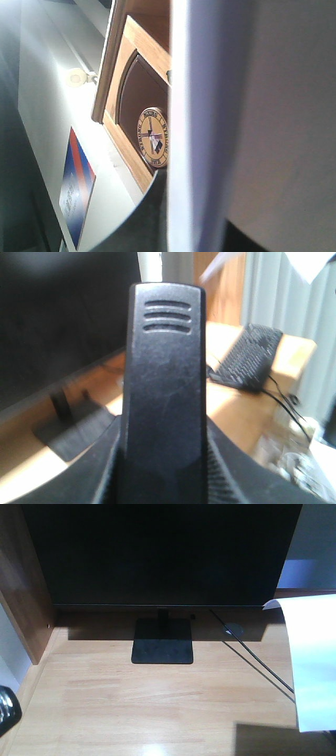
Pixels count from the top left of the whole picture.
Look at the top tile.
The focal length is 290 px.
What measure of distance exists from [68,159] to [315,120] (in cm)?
160.0

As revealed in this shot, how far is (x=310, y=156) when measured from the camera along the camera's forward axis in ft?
1.199

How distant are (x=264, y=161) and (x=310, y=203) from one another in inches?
3.31

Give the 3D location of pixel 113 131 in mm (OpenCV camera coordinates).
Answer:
(-207, 21, 1116)

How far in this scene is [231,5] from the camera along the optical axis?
0.121 metres

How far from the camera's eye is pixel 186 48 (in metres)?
0.079

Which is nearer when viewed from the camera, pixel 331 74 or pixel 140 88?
pixel 331 74

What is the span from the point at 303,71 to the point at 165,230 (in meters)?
0.316

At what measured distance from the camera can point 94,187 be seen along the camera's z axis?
1.446 meters

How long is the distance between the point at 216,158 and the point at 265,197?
273 millimetres

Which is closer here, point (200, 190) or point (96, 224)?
point (200, 190)

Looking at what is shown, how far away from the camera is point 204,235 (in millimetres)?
68

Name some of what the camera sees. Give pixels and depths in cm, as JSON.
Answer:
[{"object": "paper", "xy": [278, 103], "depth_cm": 34.9}]

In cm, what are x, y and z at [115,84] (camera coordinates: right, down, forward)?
(-18.3, -14.6, 102.5)

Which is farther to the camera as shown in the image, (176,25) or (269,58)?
(269,58)

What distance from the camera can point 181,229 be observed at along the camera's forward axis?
0.220ft

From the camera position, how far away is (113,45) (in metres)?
0.956

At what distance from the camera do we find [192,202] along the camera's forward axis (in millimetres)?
69
